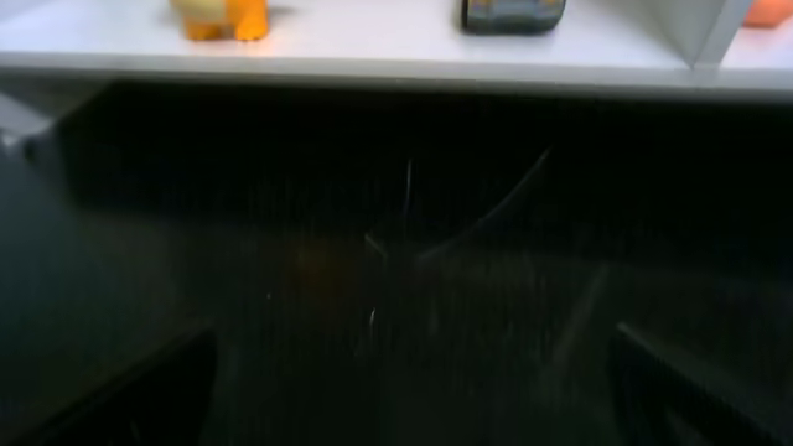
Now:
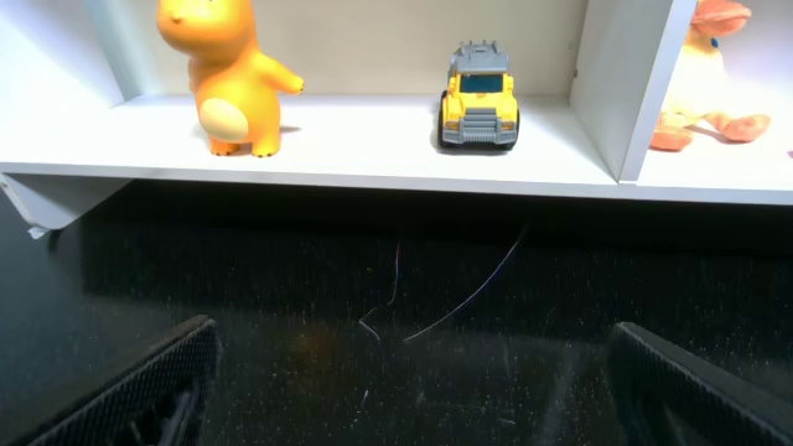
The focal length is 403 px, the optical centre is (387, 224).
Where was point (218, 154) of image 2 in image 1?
[195, 39]
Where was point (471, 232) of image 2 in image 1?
[495, 138]
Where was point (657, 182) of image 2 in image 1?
[746, 66]
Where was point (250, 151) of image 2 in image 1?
[233, 35]
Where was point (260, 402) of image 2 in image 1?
[254, 324]
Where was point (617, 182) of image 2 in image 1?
[692, 67]
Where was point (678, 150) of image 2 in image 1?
[774, 26]
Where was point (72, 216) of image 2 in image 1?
[45, 120]
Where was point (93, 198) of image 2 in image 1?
[66, 100]
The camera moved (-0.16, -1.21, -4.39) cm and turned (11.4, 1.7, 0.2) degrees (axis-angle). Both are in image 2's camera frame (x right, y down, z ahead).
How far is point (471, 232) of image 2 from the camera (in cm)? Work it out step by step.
Match in image 1: (495, 138)
Lens distortion: small
Without the rotation = (495, 138) rotated by (-11.4, -1.7, -0.2) degrees = (480, 219)
Shift in y = 219 - 232 = -13 px
Pixels from centre = 219 - 224 = -5 px
Depth = (focal length * move down - pixels from centre * move ahead) / shift = (403 * (-1.21) - (-5) * (-4.39)) / (-13) = (-487.63 - 21.95) / (-13) = -509.58 / (-13) = 39.2 cm
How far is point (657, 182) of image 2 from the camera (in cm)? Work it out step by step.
Match in image 1: (746, 66)
Lens distortion: small
Without the rotation = (746, 66) rotated by (-11.4, -1.7, -0.2) degrees = (706, 154)
Shift in x = 706 - 657 = 49 px
Pixels from centre = 706 - 387 = 319 px
Depth = (focal length * move right - pixels from centre * move ahead) / shift = (403 * (-0.16) - 319 * (-4.39)) / 49 = (-64.48 - (-1400.41)) / 49 = 1335.93 / 49 = 27.3 cm
